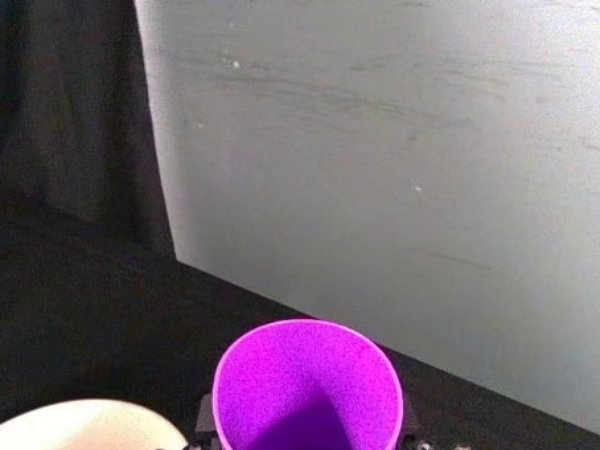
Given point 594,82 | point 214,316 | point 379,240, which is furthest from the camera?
point 379,240

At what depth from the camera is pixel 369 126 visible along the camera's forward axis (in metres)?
0.732

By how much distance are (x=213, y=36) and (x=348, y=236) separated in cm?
38.8

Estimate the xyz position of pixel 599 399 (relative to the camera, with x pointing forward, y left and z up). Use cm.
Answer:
(68.8, -38.3, -22.3)

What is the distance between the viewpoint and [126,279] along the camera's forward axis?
560mm

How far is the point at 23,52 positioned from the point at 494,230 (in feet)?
2.435

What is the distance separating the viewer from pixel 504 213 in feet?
2.197

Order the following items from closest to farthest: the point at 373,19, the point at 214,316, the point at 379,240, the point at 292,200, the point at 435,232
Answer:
the point at 214,316
the point at 373,19
the point at 435,232
the point at 379,240
the point at 292,200

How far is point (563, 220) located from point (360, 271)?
0.301m

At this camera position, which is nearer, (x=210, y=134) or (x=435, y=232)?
(x=435, y=232)

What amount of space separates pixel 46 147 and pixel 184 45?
29.0cm

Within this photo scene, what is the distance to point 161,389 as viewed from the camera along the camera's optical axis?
418 millimetres

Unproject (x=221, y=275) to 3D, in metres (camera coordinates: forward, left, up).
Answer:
(1.022, 0.156, -0.100)

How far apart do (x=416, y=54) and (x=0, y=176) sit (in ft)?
2.234

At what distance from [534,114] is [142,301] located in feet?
1.592

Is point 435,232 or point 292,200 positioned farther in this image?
point 292,200

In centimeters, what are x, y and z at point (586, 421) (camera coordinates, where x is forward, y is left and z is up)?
(70.8, -37.7, -26.0)

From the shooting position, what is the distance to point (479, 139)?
656mm

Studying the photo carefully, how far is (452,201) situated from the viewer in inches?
27.62

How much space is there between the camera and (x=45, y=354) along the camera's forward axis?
45.1cm

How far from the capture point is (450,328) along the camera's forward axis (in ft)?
2.530

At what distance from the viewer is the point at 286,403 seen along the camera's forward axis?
0.555 feet

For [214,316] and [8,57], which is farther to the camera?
[8,57]
